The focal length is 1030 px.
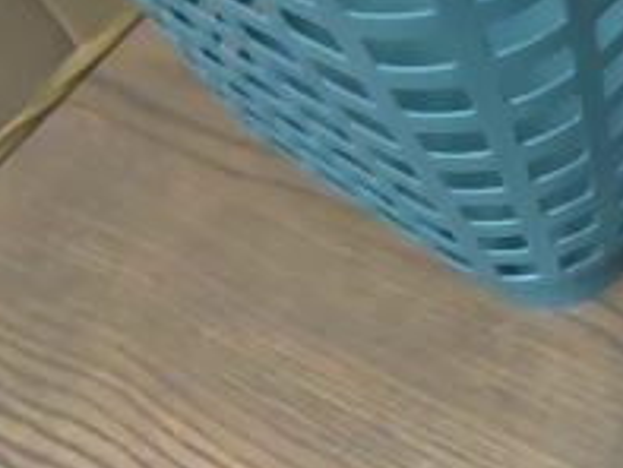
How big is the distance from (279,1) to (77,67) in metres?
0.36

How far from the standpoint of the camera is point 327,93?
13.20 inches

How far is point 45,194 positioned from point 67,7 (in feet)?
0.35

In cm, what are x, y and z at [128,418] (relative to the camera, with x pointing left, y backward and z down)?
(7.9, -48.6, 8.3)

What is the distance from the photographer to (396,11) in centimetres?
25.7

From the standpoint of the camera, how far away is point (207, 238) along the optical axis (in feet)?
1.74

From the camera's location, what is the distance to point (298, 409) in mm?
455

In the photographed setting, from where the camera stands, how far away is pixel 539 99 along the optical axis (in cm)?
29.1

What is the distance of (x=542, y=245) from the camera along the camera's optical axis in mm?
362

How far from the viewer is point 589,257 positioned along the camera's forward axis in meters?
0.39

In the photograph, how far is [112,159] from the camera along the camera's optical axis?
58.5 centimetres

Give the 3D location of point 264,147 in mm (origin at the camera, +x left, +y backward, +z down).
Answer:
(22, -551, -45)

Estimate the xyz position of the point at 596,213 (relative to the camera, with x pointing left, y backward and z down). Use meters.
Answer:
(-0.102, -0.357, -0.007)

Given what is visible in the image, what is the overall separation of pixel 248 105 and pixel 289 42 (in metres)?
0.13

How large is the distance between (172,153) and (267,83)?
0.20 metres

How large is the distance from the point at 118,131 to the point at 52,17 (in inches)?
2.86

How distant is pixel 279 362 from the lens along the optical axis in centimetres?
47.2
